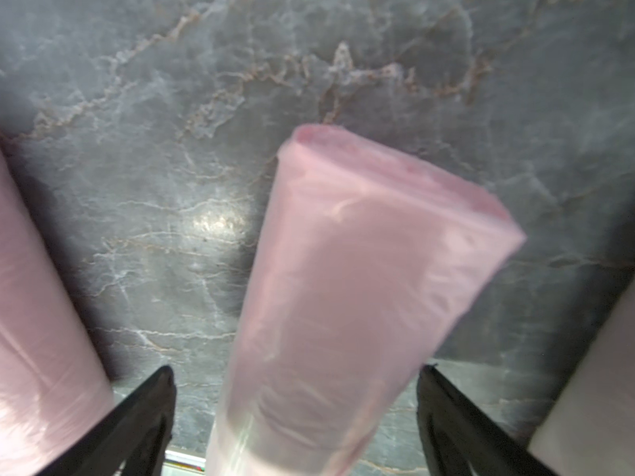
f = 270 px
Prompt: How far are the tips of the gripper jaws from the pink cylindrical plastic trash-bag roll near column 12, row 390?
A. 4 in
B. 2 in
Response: A

